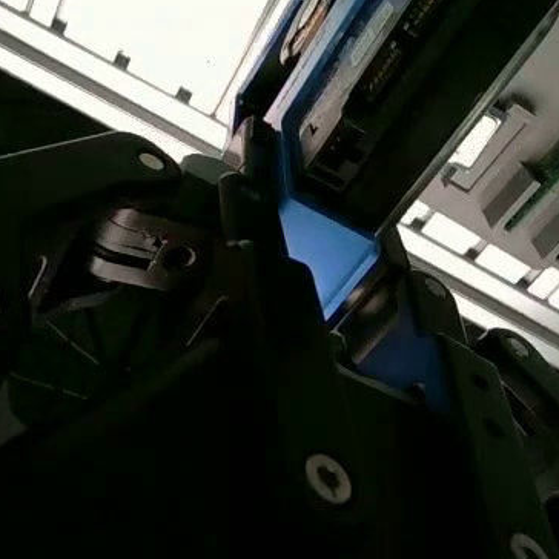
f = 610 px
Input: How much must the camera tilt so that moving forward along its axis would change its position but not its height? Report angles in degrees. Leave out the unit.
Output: 57
